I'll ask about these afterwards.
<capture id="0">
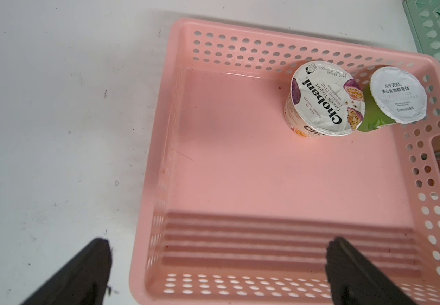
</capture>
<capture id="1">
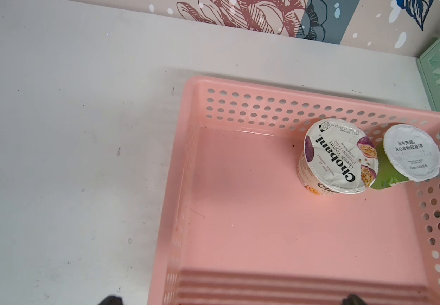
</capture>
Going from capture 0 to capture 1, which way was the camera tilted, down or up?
Up.
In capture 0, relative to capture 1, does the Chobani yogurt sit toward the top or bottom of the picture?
Top.
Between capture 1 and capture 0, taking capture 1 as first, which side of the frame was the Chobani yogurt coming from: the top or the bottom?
The bottom.
